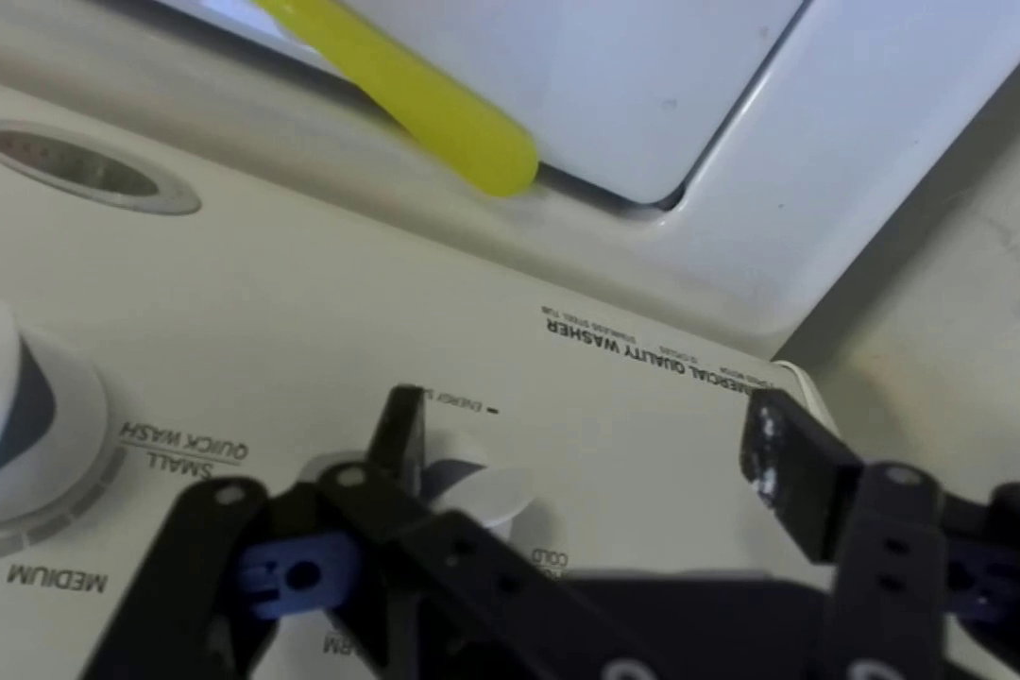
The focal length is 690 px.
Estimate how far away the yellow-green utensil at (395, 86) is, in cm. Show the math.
Real span: about 1.8 cm
Opposite edges: (380, 107), (418, 55)
Apparent span = sqrt((418 - 380)^2 + (107 - 55)^2) = 64 px
Depth = focal length * real span / apparent span = 690 * 1.8 / 64 = 19.4 cm
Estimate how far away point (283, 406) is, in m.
0.16
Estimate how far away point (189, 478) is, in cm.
14.6
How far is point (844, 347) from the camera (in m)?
0.33
